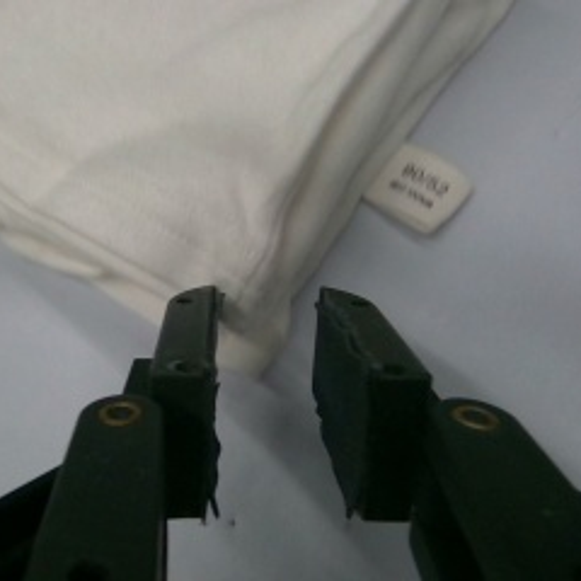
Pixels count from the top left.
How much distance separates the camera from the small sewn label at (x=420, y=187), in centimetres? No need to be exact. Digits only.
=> 14
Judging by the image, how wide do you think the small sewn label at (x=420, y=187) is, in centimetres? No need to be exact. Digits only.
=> 2
